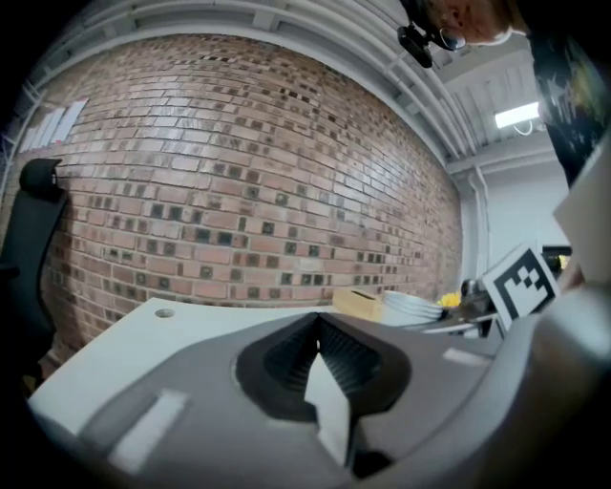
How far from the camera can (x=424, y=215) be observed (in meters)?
1.000

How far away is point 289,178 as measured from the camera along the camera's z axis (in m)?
0.530

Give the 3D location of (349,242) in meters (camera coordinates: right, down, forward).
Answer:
(0.178, 0.003, 0.647)

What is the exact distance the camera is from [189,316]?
0.944ft

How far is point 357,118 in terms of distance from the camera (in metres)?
0.707

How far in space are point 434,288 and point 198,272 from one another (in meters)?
1.770

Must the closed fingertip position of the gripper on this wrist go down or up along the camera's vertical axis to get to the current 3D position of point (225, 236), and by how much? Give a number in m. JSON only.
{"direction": "up", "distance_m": 0.070}

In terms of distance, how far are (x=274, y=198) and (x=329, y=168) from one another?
297 mm

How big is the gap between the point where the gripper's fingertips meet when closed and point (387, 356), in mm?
70

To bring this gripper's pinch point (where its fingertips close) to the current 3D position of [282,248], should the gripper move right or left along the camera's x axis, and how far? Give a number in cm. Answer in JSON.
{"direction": "left", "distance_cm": 11.3}

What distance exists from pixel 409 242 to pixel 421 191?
512 mm

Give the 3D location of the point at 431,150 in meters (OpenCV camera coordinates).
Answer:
(1.422, -1.083, 1.232)

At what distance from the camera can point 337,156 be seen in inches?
24.76

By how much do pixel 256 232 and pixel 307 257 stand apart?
0.215 meters

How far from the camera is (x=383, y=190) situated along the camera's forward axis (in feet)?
2.504

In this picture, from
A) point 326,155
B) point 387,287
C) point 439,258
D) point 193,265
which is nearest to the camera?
point 193,265

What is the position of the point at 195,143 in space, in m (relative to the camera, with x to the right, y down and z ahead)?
(-0.419, -0.354, 0.374)

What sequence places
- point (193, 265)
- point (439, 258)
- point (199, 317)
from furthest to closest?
point (439, 258) > point (193, 265) > point (199, 317)

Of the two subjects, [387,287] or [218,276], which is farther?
[387,287]

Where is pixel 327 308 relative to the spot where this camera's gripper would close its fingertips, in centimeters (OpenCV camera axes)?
(5.9, 21.5, 42.8)

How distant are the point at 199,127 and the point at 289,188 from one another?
1.442 ft

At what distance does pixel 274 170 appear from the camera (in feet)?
1.655

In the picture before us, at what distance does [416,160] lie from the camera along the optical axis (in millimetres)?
1005

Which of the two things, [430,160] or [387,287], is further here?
[430,160]

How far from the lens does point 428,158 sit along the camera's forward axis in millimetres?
1155

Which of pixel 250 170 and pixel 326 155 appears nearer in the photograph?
pixel 250 170

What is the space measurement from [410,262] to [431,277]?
1.538 feet
